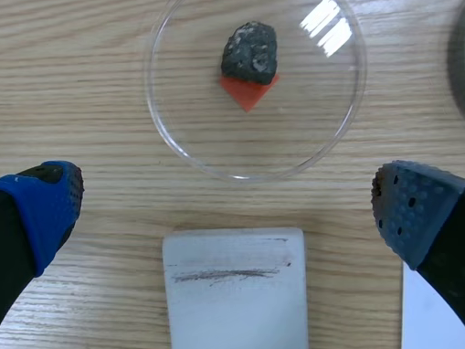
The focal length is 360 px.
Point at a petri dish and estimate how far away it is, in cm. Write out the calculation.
Pixel: (177, 128)
Edges: (146, 68), (365, 68)
Size in pixels = 365 − 146 = 219 px
Actual size ≈ 9.6 cm
Distance from the camera = focal length × actual size ÷ size in pixels = 360 × 9.6 ÷ 219 = 15.8 cm
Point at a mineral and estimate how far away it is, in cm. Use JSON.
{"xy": [249, 50], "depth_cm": 14.2}
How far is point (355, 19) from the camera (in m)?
0.149
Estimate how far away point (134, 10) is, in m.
0.163
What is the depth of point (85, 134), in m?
0.173
